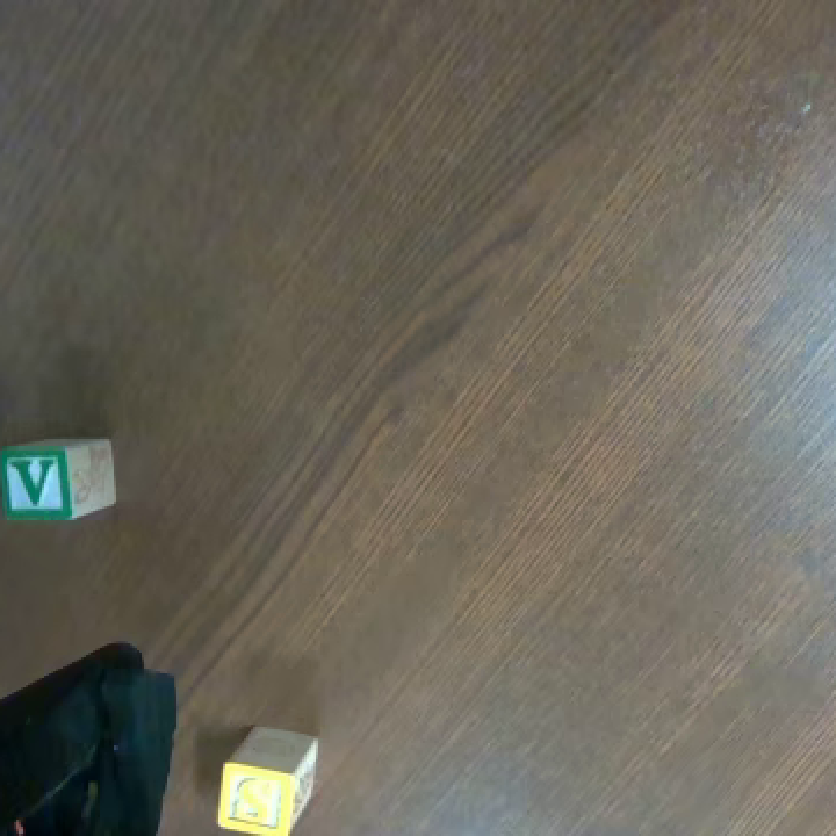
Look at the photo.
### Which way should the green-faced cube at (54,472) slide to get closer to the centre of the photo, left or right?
right

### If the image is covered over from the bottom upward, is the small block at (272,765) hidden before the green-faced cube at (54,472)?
yes

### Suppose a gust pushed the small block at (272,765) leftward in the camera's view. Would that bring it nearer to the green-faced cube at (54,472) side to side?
yes

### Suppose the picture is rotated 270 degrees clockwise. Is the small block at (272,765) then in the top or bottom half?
bottom

